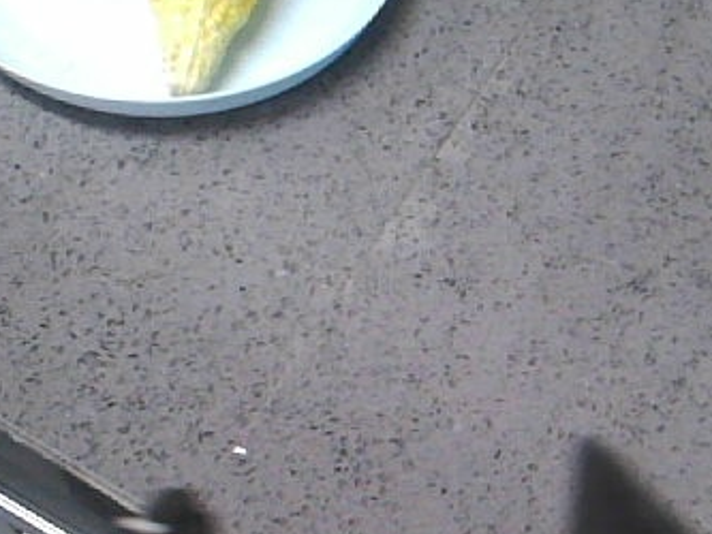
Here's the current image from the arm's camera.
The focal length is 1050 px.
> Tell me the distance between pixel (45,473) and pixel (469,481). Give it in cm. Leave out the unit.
13.1
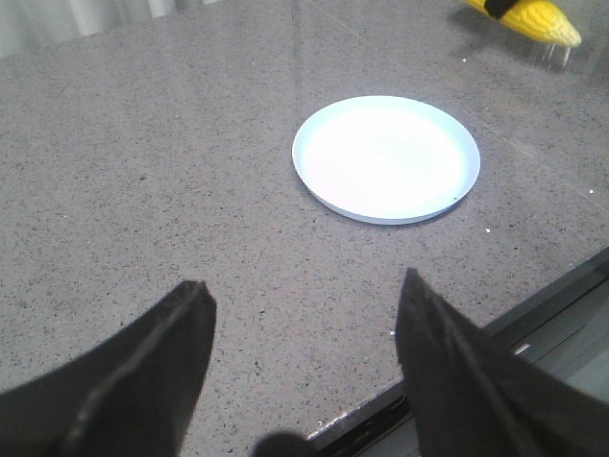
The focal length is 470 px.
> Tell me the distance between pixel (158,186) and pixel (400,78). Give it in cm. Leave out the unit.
31.9
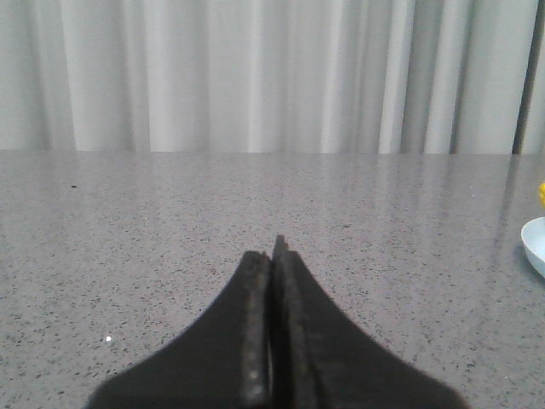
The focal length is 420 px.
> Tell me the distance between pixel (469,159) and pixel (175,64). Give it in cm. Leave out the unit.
52.3
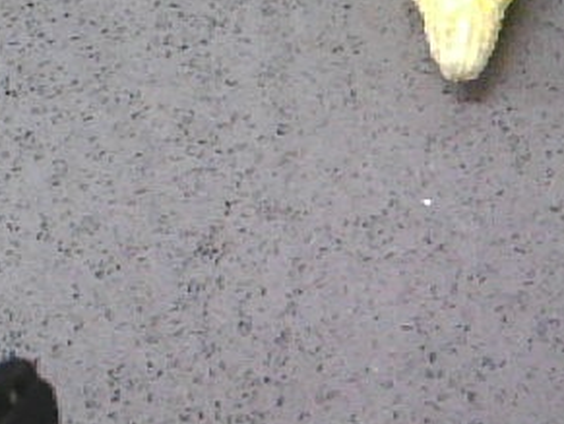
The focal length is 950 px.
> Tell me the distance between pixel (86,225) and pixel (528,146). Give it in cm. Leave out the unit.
13.8
